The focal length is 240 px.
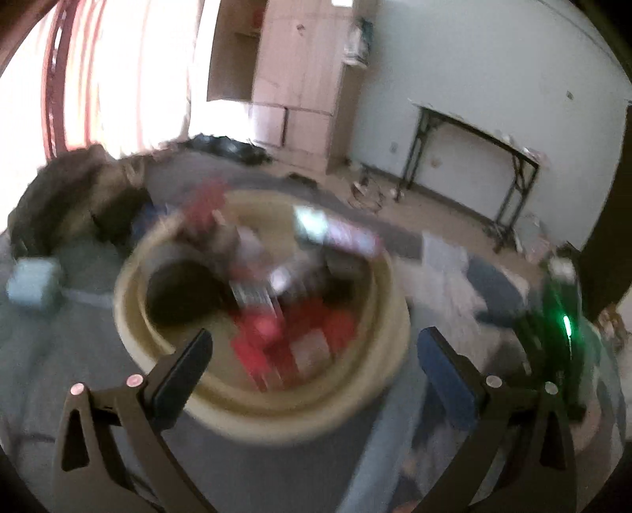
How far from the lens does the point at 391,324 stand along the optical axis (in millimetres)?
209

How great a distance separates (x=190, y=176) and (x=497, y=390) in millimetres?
501

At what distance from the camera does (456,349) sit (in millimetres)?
210

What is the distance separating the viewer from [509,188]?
142.4 cm

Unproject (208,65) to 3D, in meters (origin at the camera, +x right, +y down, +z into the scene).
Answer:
(-0.776, -1.422, 1.264)

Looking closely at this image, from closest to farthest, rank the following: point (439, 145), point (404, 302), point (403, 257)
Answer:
1. point (404, 302)
2. point (403, 257)
3. point (439, 145)

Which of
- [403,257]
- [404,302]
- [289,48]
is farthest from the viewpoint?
[289,48]

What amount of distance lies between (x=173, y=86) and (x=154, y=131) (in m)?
0.38

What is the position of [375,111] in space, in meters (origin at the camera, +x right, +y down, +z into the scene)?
(0.505, -1.164, 1.667)

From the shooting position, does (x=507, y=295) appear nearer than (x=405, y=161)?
Yes

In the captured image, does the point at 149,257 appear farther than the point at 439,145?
No

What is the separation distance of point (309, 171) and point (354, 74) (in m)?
0.83

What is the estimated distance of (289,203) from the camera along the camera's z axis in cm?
31.7

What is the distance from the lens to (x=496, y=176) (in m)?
1.45

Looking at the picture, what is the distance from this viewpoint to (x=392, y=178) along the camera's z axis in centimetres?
190.0

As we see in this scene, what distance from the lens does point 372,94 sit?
1.59 m

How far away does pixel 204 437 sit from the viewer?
0.14m

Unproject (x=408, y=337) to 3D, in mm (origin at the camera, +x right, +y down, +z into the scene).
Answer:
(91, 79, 211)

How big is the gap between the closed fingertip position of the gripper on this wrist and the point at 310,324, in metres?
0.05

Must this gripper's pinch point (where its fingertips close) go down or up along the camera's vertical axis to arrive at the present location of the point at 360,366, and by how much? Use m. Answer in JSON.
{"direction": "down", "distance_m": 0.053}

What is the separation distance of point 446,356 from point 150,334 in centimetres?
22.0

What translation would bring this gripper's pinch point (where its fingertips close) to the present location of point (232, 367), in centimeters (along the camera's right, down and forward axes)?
(-6.6, 5.8, 4.8)

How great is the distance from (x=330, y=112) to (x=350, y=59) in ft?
1.39

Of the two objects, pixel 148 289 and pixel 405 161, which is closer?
pixel 148 289

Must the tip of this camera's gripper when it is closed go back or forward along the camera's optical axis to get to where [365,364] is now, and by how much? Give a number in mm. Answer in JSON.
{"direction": "forward", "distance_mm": 47}

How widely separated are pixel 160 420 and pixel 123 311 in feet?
0.54

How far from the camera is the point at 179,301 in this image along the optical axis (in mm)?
186
